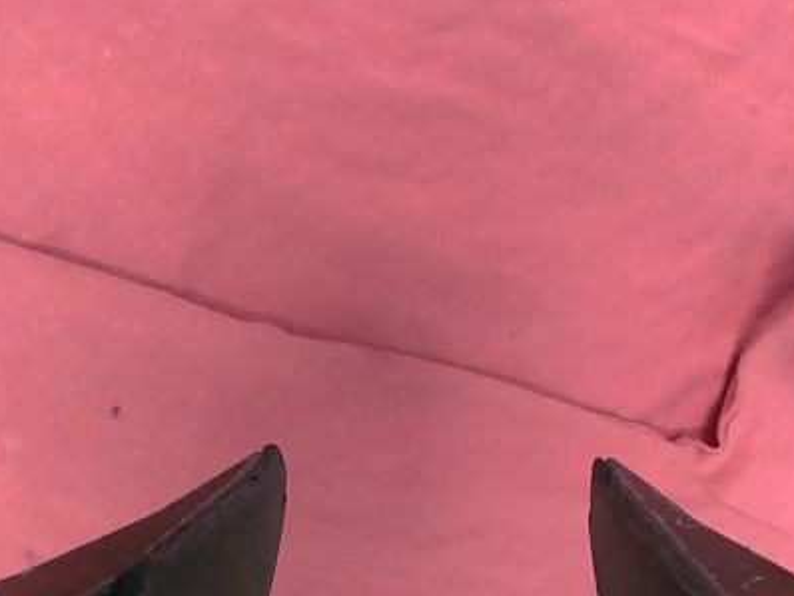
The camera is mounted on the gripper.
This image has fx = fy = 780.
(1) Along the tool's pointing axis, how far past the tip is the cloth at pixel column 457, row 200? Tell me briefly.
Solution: 13.3 cm more.
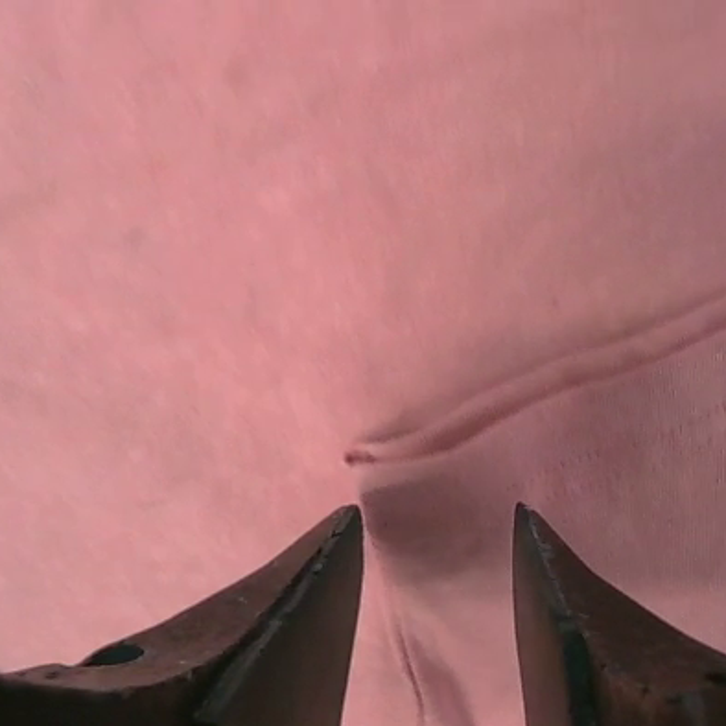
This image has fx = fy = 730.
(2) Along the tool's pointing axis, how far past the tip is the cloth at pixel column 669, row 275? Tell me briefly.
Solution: 4.1 cm more.
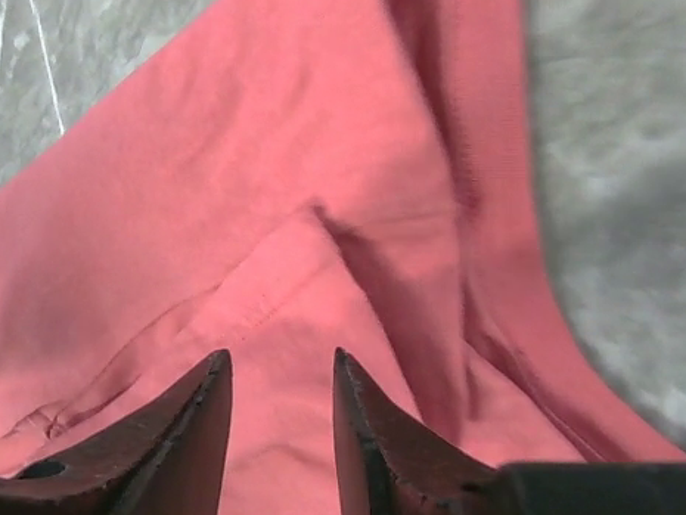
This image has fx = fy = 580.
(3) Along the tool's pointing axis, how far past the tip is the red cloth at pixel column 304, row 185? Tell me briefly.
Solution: 6.1 cm more.
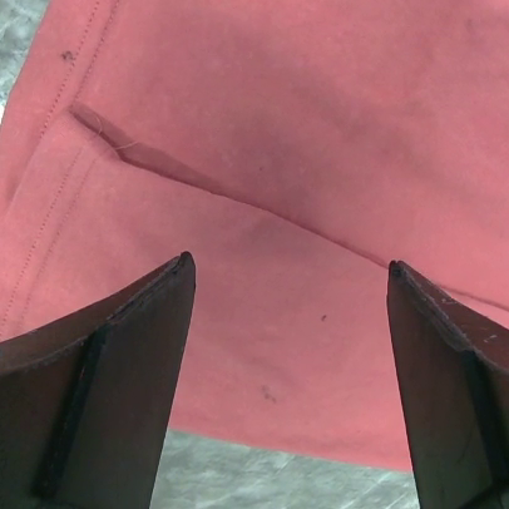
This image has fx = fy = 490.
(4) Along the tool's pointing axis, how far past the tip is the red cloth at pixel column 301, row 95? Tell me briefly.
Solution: 9.4 cm more.
